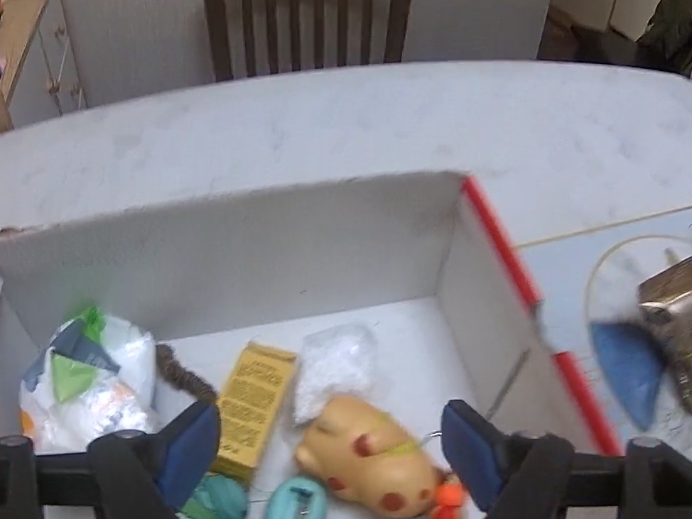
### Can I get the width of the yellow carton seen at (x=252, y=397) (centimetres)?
Best guess: 3.0 centimetres.

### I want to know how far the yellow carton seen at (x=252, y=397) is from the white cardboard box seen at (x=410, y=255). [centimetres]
Close to 12.8 centimetres.

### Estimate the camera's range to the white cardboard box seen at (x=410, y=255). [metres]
Its depth is about 0.319 metres.

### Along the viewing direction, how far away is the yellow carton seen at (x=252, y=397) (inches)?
It's 10.3 inches away.

